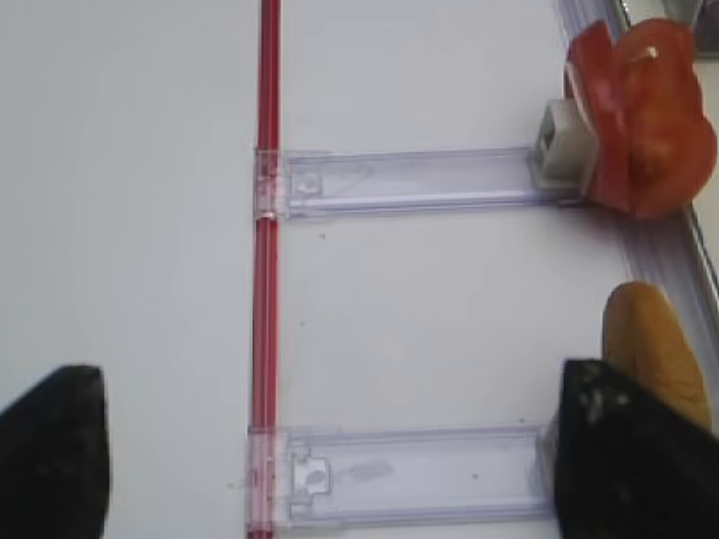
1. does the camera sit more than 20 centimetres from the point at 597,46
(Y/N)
Y
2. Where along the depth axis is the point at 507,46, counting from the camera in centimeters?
46.1 centimetres
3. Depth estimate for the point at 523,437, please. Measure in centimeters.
35.1 centimetres
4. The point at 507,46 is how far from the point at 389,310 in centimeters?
17.3 centimetres
